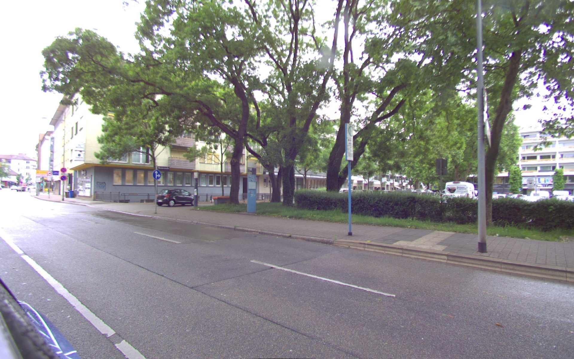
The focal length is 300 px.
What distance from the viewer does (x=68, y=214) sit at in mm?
17472

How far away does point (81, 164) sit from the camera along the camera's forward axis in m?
31.9

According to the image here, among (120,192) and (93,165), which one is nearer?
(93,165)

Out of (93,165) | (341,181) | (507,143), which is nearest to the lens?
(341,181)

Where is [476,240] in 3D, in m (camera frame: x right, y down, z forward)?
(5.35, 1.65, 8.20)

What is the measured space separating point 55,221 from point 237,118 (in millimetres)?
13804

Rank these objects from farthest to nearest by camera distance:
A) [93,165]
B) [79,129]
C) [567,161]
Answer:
1. [567,161]
2. [79,129]
3. [93,165]

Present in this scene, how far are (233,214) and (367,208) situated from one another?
7.23 meters

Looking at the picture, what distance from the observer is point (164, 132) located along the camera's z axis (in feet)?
101

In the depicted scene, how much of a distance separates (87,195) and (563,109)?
40.7 meters

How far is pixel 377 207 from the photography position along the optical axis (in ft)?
46.9

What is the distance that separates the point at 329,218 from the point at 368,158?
10033 mm

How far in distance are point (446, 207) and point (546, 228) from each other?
10.8ft

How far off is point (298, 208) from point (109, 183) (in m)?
25.5

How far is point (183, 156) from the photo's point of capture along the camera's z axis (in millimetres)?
33304

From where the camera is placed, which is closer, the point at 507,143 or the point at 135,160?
the point at 135,160

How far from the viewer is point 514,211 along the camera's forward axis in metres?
11.1

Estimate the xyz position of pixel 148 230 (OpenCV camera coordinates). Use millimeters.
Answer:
(-4882, 1854, 10883)

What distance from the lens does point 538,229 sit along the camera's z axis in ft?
32.9

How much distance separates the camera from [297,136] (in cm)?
1908

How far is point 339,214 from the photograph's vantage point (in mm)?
13856

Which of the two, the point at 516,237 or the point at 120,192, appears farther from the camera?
the point at 120,192

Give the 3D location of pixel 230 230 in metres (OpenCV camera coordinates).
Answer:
(-2.05, 1.97, 11.68)
